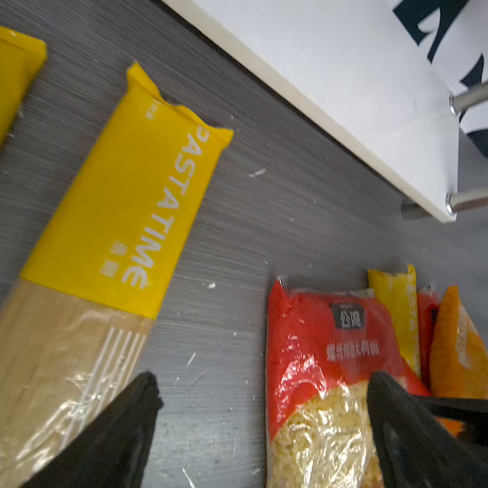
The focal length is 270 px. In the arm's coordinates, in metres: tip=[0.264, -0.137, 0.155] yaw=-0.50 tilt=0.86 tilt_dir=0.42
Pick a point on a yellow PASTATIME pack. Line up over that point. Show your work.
Yellow PASTATIME pack: pixel (110, 245)
Spot straight below the gripper: (153, 334)
Error right in the picture ≈ -0.037 m
Error up in the picture ≈ 0.058 m
Picture right, in the arm's axes = (cos(yaw), sin(yaw)) = (cos(-0.50), sin(-0.50)) = (0.878, -0.479)
Picture up, in the arm's axes = (-sin(yaw), cos(yaw)) = (0.479, 0.878)
Move = error right × picture right + error up × picture up = -0.037 × (0.878, -0.479) + 0.058 × (0.479, 0.878) = (-0.005, 0.069) m
Goal = tip + move = (0.264, -0.137) + (-0.005, 0.069) = (0.259, -0.068) m
Length of the move = √((-0.005)² + 0.069²) = 0.069 m
Lined up before the move (within 0.02 m)? 0.069 ≥ 0.02, so no
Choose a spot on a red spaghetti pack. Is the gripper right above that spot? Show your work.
Red spaghetti pack: pixel (330, 334)
Spot straight below the gripper: (153, 334)
Error right in the picture ≈ 0.149 m
Error up in the picture ≈ -0.008 m
Picture right, in the arm's axes = (cos(yaw), sin(yaw)) = (cos(-0.50), sin(-0.50)) = (0.878, -0.479)
Picture up, in the arm's axes = (-sin(yaw), cos(yaw)) = (0.479, 0.878)
Move = error right × picture right + error up × picture up = 0.149 × (0.878, -0.479) + (-0.008) × (0.479, 0.878) = (0.127, -0.078) m
Goal = tip + move = (0.264, -0.137) + (0.127, -0.078) = (0.391, -0.215) m
Length of the move = √(0.127² + (-0.078)²) = 0.149 m
Lined up (within 0.02 m)? 0.149 ≥ 0.02, so no
